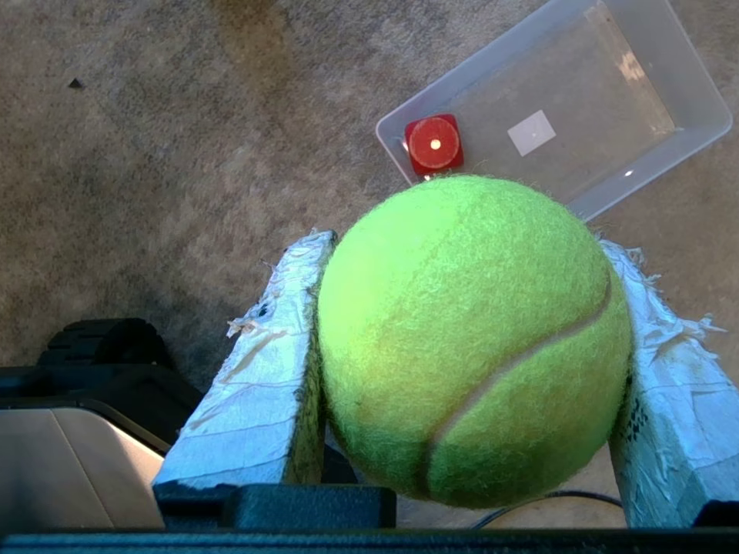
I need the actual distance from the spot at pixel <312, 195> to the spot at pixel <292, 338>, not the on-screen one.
45.2 centimeters

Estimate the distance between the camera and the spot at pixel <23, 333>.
60.6 centimeters

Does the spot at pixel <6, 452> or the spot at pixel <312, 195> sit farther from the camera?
the spot at pixel <312, 195>

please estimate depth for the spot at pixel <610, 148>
48.5 centimeters

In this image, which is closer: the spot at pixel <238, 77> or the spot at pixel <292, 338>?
the spot at pixel <292, 338>

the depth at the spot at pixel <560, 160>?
49.4 centimeters

